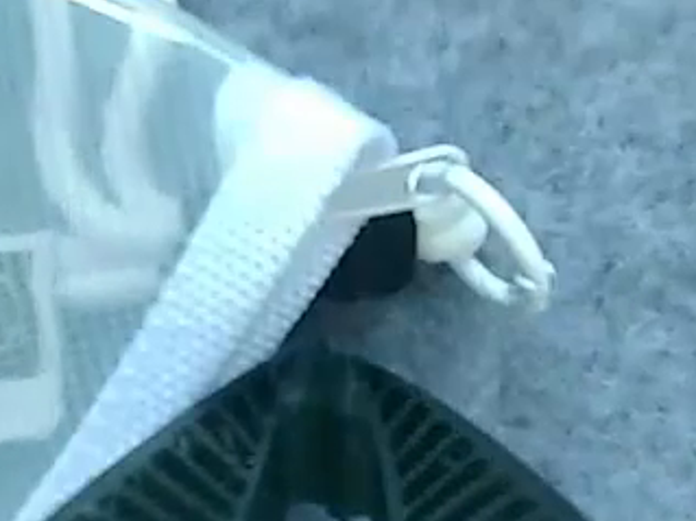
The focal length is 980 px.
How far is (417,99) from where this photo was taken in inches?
5.47

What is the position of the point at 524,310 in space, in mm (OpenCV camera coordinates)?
(25, 7, 136)

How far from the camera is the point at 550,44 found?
138 millimetres

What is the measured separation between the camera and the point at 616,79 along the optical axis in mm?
137

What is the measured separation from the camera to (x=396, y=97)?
139 mm

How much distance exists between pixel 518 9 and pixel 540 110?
15 mm

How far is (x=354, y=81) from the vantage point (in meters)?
0.140

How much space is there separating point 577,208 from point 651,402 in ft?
0.093

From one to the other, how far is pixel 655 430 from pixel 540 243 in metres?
0.030

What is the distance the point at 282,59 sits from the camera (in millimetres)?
140

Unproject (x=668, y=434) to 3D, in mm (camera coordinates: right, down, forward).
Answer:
(43, 24, 134)

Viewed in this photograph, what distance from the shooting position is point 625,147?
136mm

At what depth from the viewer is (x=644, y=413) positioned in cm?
13.4

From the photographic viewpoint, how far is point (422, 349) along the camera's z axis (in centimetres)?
13.7

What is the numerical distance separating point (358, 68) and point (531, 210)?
0.032 metres

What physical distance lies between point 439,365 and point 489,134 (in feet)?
0.109

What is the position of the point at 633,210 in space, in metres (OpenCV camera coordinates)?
(0.040, -0.007, 0.136)
